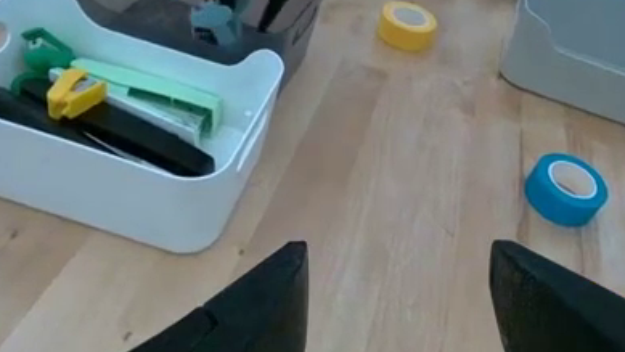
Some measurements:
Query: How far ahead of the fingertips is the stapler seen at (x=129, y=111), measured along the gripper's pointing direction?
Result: 25.4 cm
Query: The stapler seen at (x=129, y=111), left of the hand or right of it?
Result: left
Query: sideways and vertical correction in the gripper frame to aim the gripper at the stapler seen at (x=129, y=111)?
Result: left 16.4 cm, then down 3.1 cm
